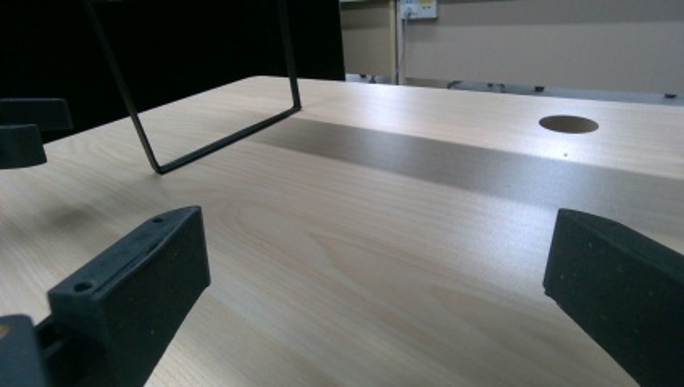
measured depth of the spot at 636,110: 460 mm.
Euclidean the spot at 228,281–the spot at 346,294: 91 mm.
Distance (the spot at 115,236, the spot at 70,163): 251 mm.
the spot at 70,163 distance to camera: 495 mm.
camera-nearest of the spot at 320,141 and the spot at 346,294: The spot at 346,294.
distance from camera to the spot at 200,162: 460 mm.
